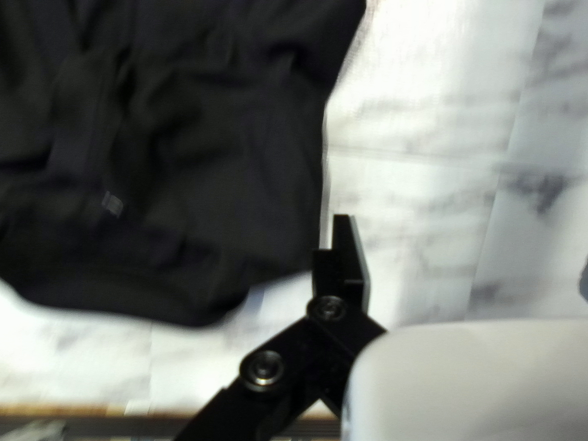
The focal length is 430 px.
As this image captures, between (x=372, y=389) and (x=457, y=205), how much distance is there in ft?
1.176

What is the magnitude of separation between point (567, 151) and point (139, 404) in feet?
1.540

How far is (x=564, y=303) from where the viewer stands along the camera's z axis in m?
0.442

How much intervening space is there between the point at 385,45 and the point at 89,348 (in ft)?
1.213

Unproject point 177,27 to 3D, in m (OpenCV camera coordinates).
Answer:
(-0.085, -0.142, 0.318)

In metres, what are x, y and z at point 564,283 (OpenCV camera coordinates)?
(0.274, 0.063, 0.435)

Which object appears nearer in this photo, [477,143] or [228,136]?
[228,136]

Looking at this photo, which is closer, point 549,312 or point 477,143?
point 477,143

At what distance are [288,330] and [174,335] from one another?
0.328 metres

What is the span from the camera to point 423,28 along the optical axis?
1.128 feet

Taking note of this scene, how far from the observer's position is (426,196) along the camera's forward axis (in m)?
0.389

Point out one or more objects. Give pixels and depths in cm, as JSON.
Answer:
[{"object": "shirt", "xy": [182, 180], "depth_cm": 33.3}]

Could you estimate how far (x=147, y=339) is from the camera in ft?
1.313

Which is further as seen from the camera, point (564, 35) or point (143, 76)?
point (564, 35)

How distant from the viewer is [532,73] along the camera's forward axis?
0.366 meters

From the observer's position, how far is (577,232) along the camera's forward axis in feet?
1.374

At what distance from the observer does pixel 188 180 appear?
13.16 inches

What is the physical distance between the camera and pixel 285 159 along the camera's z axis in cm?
34.4
